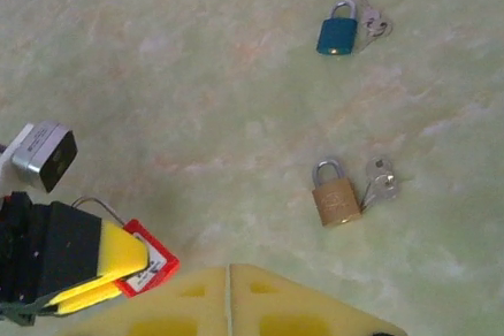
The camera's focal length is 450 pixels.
> Hit the brass padlock located at (337, 206) sideways toward the nearest side edge of the frame. Which way is that, right or left?
1) left
2) right
2
> If this image were a map with north pointing down, which of the blue padlock located at (337, 36) or the brass padlock located at (337, 206) would lie further north?
1) the brass padlock
2) the blue padlock
1
> Which direction, right or left, would a camera pan that heads away from the blue padlock located at (337, 36)?
1) left
2) right
1
